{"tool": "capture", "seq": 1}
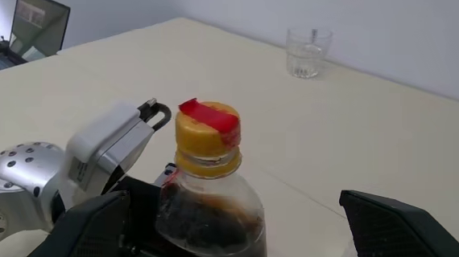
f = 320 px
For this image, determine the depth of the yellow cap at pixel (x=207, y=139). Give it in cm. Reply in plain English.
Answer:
The yellow cap at pixel (x=207, y=139) appears at a camera distance of 12.7cm.
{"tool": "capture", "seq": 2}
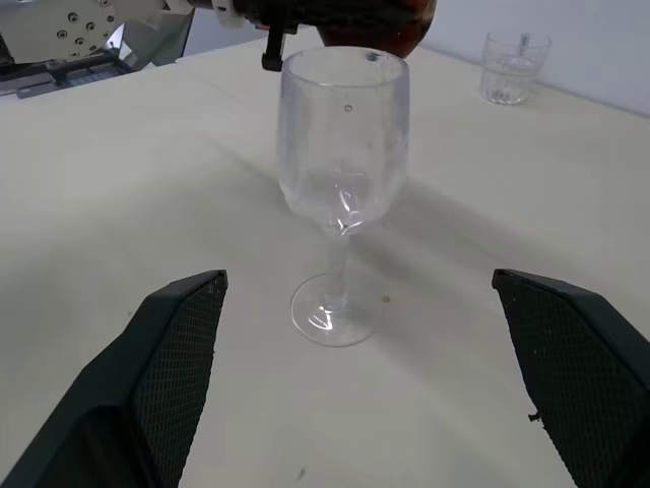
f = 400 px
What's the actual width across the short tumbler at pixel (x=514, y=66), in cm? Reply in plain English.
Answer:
The breadth of the short tumbler at pixel (x=514, y=66) is about 7.4cm.
